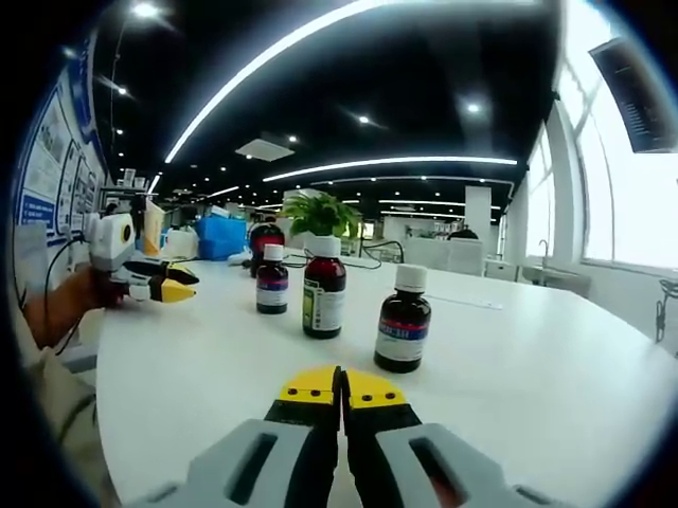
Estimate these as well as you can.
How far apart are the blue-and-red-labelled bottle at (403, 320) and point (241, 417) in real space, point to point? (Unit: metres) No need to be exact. 0.15 m
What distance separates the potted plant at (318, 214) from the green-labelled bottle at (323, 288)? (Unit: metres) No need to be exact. 0.76 m
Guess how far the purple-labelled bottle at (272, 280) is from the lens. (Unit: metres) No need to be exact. 0.30 m
